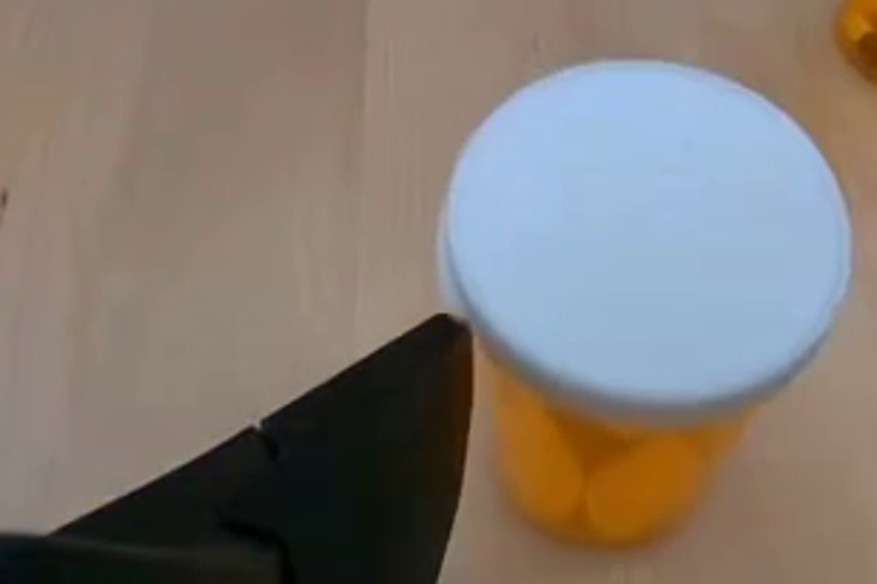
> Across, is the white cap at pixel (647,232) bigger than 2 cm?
yes
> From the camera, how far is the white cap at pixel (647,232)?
99 mm
